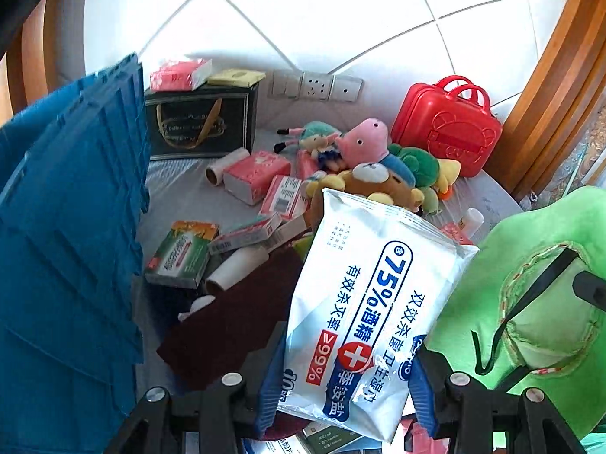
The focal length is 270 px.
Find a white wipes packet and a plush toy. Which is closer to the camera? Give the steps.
White wipes packet: at (378, 279), depth ~ 9.8 cm
Plush toy: at (364, 144), depth ~ 46.1 cm
Compare the depths: 9.8 < 46.1
Closer: white wipes packet
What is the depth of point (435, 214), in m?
0.60
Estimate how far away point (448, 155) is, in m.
0.66
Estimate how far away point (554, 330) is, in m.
0.13
